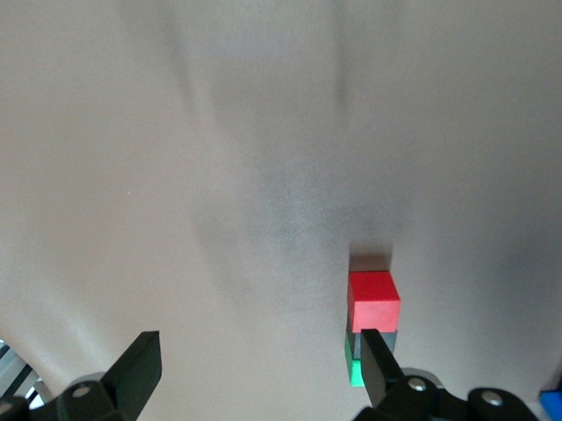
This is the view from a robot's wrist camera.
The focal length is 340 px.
Depth check: is pixel (473,234) in front of pixel (90,39) from the camera's point of view? Return a boolean. false
Give a pixel on the red cube, and its distance along the optical axis in m. (374,301), 0.257 m
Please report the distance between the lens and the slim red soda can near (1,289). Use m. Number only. slim red soda can not visible
I need the actual distance from pixel (445,35) to pixel (40,57), not the on-screen one. Use m. Number only. 0.249
